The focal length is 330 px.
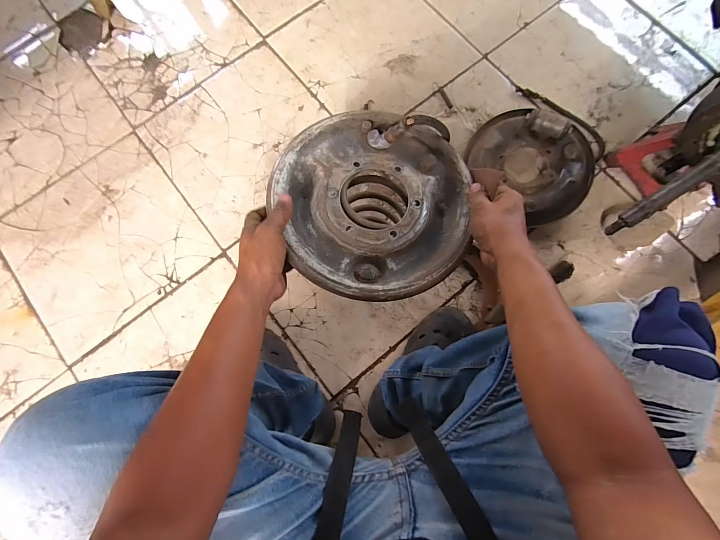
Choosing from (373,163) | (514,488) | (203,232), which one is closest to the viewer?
(514,488)

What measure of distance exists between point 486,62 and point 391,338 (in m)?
0.72

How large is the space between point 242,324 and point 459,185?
329 millimetres

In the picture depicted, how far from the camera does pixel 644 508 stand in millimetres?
219

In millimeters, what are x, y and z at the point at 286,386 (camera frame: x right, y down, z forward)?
(-123, 195, 548)

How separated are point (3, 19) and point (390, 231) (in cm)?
123.2

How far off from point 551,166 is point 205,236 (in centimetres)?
80.2

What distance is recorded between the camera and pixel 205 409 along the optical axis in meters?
0.28

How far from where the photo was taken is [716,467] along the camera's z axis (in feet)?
2.11

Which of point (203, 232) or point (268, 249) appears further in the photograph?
point (203, 232)

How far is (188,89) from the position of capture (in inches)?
32.77

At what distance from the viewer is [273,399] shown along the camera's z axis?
20.00 inches

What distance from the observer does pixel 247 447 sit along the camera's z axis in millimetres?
341

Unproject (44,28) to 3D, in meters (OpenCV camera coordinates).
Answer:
(-0.832, -0.636, 0.863)

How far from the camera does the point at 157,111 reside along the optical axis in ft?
2.71

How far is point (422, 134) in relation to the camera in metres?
0.47

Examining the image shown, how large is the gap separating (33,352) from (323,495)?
0.78 meters

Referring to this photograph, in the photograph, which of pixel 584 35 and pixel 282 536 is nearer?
pixel 282 536

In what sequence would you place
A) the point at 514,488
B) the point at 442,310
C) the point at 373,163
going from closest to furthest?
1. the point at 514,488
2. the point at 373,163
3. the point at 442,310

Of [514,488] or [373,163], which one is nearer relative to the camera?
[514,488]

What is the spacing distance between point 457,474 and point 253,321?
0.26m

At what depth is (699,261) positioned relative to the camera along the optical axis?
28.15 inches

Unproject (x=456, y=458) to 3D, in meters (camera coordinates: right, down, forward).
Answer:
(0.102, 0.199, 0.345)
